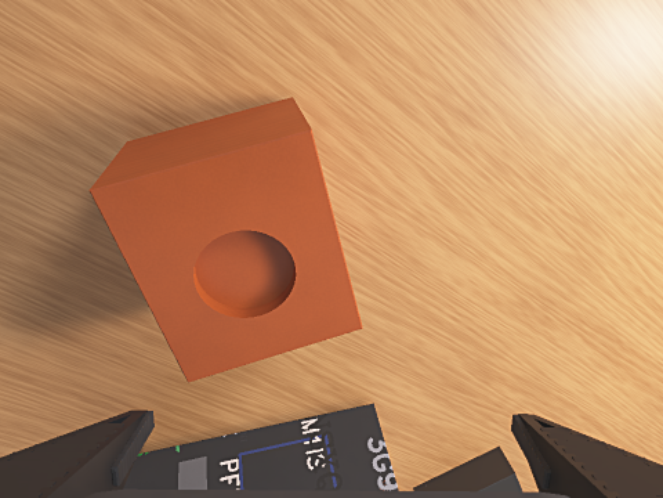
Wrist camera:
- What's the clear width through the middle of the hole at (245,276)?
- 3.5 cm
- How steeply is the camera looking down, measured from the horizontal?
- 62 degrees
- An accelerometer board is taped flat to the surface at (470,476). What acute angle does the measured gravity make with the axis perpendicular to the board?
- 90 degrees
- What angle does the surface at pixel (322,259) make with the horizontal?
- 0 degrees
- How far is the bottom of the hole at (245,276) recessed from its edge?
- 0.7 cm
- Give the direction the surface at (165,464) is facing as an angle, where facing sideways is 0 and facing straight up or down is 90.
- 15 degrees
